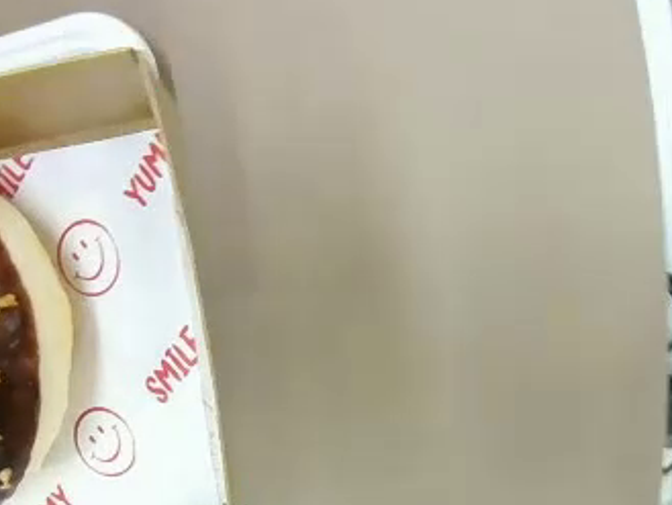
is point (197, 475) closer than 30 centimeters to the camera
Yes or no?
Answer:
Yes
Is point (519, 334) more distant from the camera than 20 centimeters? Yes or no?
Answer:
Yes
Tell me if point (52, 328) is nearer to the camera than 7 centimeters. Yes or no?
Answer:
No
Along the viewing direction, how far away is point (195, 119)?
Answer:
Around 40 centimeters
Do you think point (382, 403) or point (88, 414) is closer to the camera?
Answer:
Point (88, 414)
